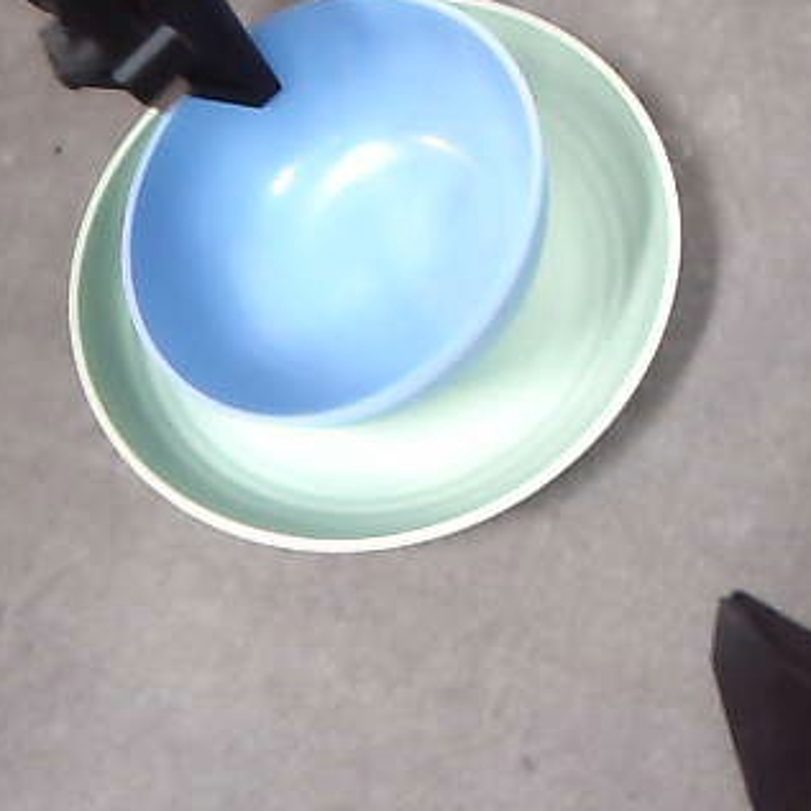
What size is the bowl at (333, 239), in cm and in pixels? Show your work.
True span ≈ 14.1 cm
Opposite edges: (173, 373), (508, 57)
Apparent span = √((508 - 173)² + (373 - 57)²) = 461 px
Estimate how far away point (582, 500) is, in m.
0.35
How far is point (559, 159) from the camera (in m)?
0.38
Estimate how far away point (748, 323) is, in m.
0.36
